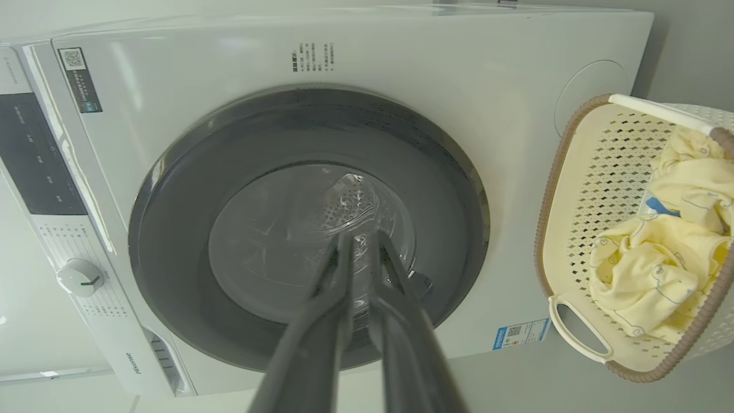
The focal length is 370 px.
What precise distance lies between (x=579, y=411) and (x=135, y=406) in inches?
53.68

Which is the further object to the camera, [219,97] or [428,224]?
[428,224]

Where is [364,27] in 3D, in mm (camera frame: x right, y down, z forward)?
(-3, -190, 383)

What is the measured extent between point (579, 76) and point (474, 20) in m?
0.164

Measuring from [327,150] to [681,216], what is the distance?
0.412 metres

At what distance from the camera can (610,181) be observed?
0.494 meters

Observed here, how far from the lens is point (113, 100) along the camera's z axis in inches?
14.77

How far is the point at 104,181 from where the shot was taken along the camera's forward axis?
0.420 m

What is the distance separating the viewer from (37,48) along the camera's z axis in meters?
0.343

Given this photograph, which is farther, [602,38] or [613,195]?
[613,195]

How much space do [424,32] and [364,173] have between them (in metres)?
0.181

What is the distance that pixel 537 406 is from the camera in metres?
0.851

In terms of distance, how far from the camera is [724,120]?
12.91 inches

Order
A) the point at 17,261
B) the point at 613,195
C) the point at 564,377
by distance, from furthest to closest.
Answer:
the point at 17,261
the point at 564,377
the point at 613,195

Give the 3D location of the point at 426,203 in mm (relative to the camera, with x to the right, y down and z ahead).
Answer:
(80, -4, 489)

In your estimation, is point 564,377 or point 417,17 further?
point 564,377

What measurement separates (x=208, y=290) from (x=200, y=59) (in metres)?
0.311

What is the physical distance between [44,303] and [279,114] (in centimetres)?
137.1

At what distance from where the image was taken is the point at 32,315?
1.235m

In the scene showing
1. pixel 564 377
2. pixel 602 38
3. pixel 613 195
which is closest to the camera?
pixel 602 38

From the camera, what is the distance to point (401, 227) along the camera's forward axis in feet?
1.818

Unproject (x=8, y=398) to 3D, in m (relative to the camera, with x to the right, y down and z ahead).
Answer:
(-1.350, 0.727, 1.321)

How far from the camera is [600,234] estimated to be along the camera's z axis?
48.5 centimetres
